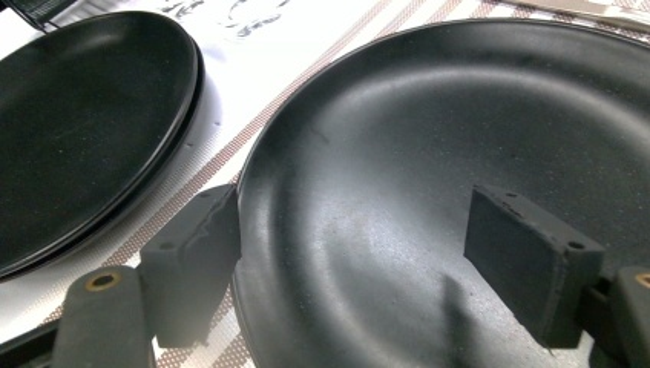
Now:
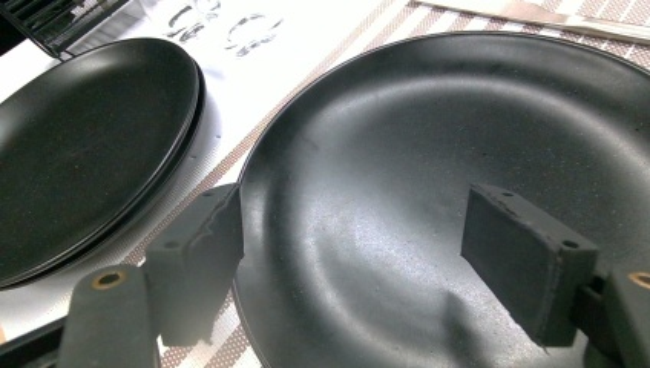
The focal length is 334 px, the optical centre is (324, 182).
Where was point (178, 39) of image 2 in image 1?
[174, 14]
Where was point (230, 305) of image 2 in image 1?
[229, 311]
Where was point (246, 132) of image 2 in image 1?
[248, 120]
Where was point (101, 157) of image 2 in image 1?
[88, 141]
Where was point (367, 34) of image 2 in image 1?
[381, 17]
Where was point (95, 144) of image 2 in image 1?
[82, 127]
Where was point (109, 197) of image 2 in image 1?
[96, 186]
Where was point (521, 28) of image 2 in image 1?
[551, 17]
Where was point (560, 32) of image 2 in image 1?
[593, 24]
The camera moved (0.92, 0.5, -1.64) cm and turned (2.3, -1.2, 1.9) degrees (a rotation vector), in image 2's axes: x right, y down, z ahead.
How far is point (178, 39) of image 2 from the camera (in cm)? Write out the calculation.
Same point in image 1: (174, 14)
Lens distortion: small
Without the rotation = (174, 14) rotated by (-2.3, 1.2, -1.9) degrees = (180, 37)
Shift in x = 180 − 178 = 2 px, too small to triangulate
Estimated depth ≈ 32.7 cm
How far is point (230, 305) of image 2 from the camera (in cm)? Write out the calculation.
Same point in image 1: (229, 311)
Lens distortion: small
Without the rotation = (229, 311) rotated by (-2.3, 1.2, -1.9) degrees = (240, 329)
Shift in y = 329 − 305 = 24 px
Pixels from centre = 329 − 182 = 147 px
Depth = (focal length × move down − pixels from centre × move ahead) ÷ shift = (334 × 0.5 − 147 × (-1.64)) ÷ 24 = (167 − (-241.08)) ÷ 24 = 408.08 ÷ 24 = 17.0 cm
